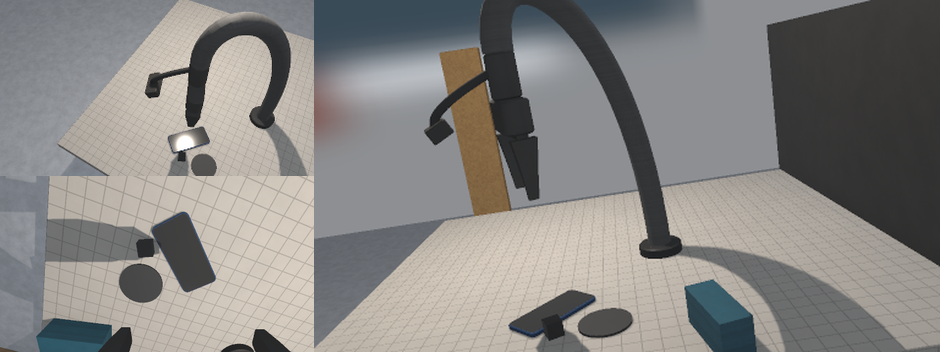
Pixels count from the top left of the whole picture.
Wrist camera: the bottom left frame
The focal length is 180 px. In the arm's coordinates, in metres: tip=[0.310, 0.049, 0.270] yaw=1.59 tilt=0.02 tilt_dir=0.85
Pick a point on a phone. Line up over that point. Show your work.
Phone: at (184, 251)
Spot straight below the gripper: (184, 252)
Gap right in the image ≈ 0.001 m
Gap up in the image ≈ 0.002 m
Image right, in the arm's axes = (cos(yaw), sin(yaw)) = (cos(1.59), sin(1.59)) = (-0.019, 1.000)
Image up, in the arm's axes = (-sin(yaw), cos(yaw)) = (-1.000, -0.019)
Move = gap right × image right + gap up × image up = 0.001 × (-0.019, 1.000) + 0.002 × (-1.000, -0.019) = (-0.002, 0.001) m
Target = tip + move = (0.310, 0.049) + (-0.002, 0.001) = (0.308, 0.050) m
Length of the move = √((-0.002)² + 0.001²) = 0.002 m
Lined up before moving (within 0.02 m)? 0.002 < 0.02, so yes
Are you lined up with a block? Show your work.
Block: at (145, 247)
Spot straight below the gripper: (184, 252)
Gap right in the image ≈ -0.067 m
Gap up in the image ≈ 0.015 m
Image right, in the arm's axes = (cos(yaw), sin(yaw)) = (cos(1.59), sin(1.59)) = (-0.019, 1.000)
Image up, in the arm's axes = (-sin(yaw), cos(yaw)) = (-1.000, -0.019)
Move = gap right × image right + gap up × image up = -0.067 × (-0.019, 1.000) + 0.015 × (-1.000, -0.019) = (-0.014, -0.067) m
Target = tip + move = (0.310, 0.049) + (-0.014, -0.067) = (0.296, -0.018) m
Length of the move = √((-0.014)² + (-0.067)²) = 0.068 m
Lined up (within 0.02 m)? 0.068 ≥ 0.02, so no
